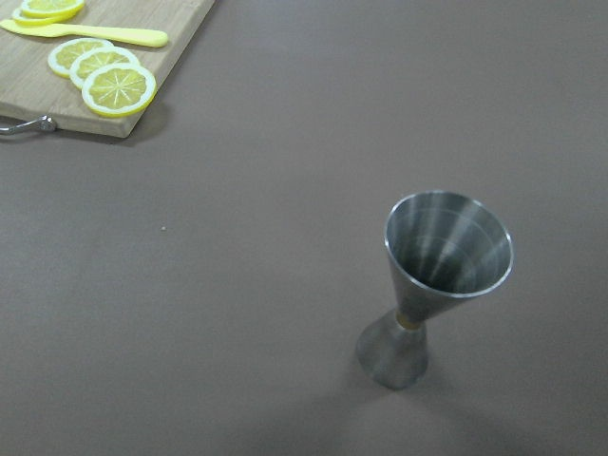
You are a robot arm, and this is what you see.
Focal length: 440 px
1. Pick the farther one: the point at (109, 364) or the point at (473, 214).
the point at (109, 364)
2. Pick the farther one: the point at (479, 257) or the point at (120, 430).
the point at (120, 430)
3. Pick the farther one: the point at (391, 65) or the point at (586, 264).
the point at (391, 65)
